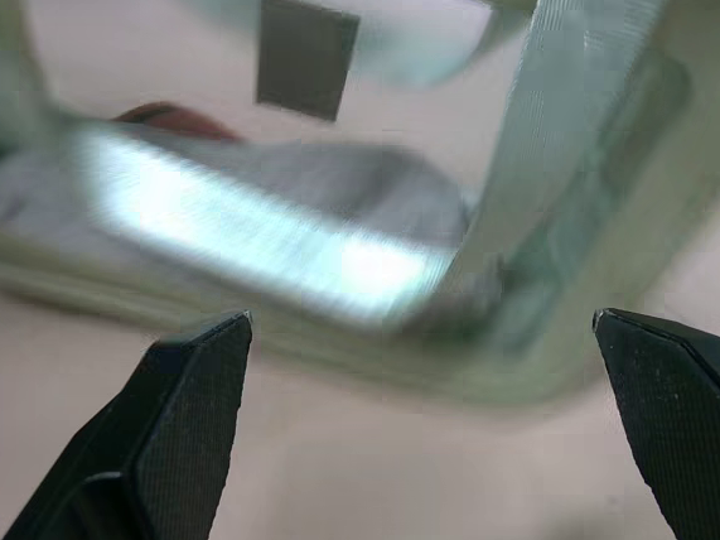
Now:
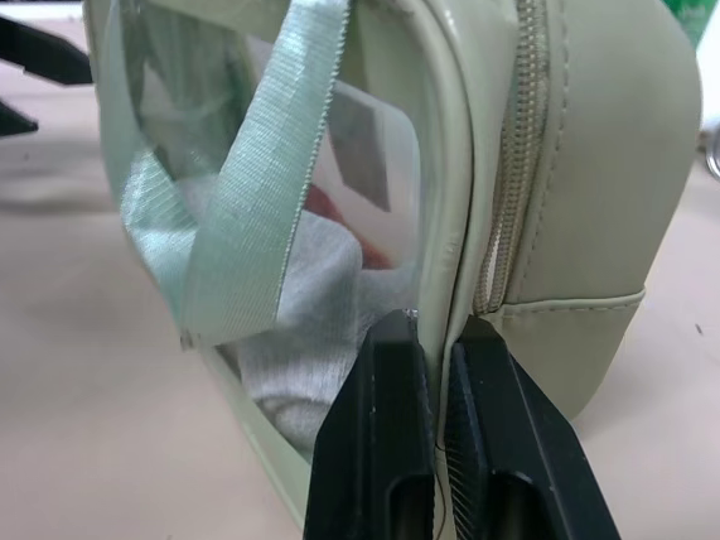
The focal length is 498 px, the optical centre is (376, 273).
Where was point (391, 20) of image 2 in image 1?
moved
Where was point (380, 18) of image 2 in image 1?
moved
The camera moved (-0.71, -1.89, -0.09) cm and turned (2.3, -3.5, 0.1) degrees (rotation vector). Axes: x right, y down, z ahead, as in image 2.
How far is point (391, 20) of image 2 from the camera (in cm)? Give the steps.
In image 1: it moved, so can't triangulate
Depth by eye ≈ 7.7 cm
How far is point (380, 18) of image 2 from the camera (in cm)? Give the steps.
In image 1: it moved, so can't triangulate
Depth by eye ≈ 7.9 cm
